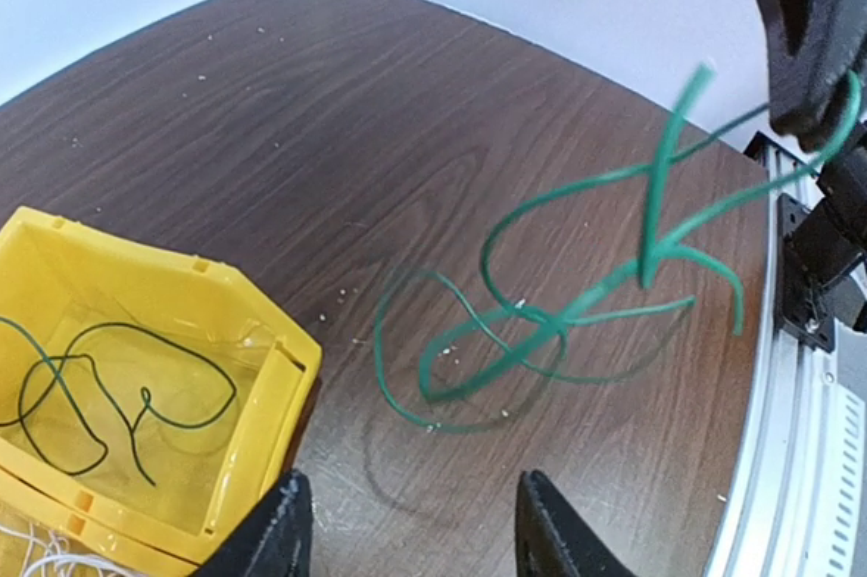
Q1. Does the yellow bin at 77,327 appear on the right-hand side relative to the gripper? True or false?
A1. False.

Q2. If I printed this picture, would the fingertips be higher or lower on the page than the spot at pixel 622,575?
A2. Higher.

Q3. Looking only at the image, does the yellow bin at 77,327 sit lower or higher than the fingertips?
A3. Higher.

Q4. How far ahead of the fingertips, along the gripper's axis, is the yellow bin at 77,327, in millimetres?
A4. 143 mm.

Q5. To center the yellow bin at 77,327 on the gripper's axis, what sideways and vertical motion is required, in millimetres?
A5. 205 mm left / 67 mm down.

